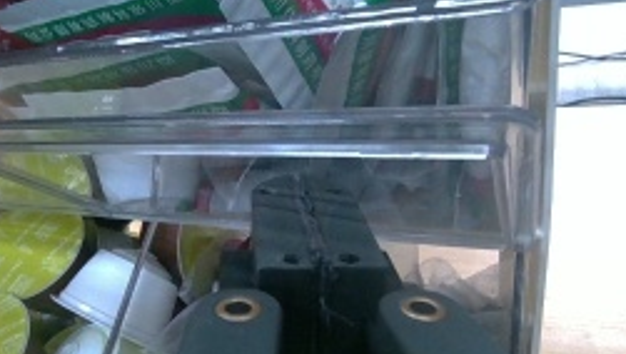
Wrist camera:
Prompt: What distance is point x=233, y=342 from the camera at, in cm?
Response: 6.4 centimeters, roughly.

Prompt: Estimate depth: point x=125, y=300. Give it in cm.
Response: About 19.1 centimeters from the camera.

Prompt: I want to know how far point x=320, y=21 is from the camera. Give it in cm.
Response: The camera is 9.1 centimeters from point x=320, y=21.

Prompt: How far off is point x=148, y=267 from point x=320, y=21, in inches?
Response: They're about 5.9 inches apart.

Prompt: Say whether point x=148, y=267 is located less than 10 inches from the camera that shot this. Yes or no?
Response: yes

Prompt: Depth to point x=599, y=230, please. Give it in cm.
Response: It's roughly 33.0 centimeters from the lens.

